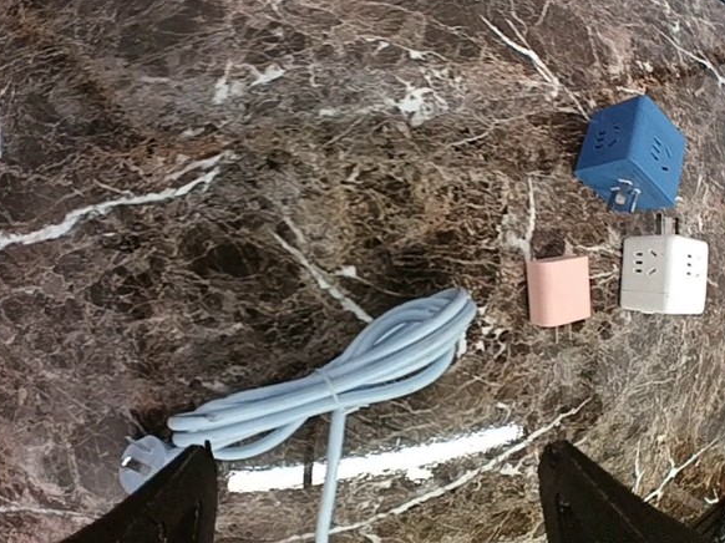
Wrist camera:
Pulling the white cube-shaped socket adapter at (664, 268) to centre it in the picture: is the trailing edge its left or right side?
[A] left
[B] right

[B]

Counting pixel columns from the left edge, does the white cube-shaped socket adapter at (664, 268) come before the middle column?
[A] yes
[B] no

[B]

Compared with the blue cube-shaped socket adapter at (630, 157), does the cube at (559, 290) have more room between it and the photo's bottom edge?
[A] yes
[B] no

[B]

